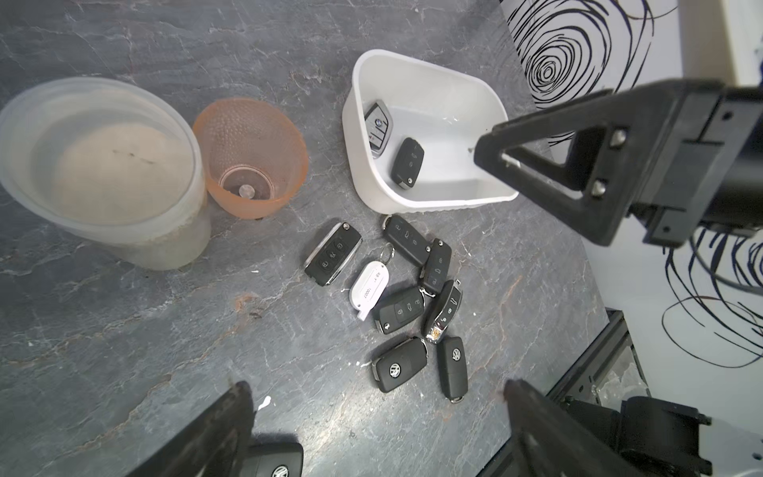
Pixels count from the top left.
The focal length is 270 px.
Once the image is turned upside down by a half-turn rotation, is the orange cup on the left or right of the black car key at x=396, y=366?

right

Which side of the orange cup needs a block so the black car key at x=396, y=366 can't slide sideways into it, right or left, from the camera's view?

right

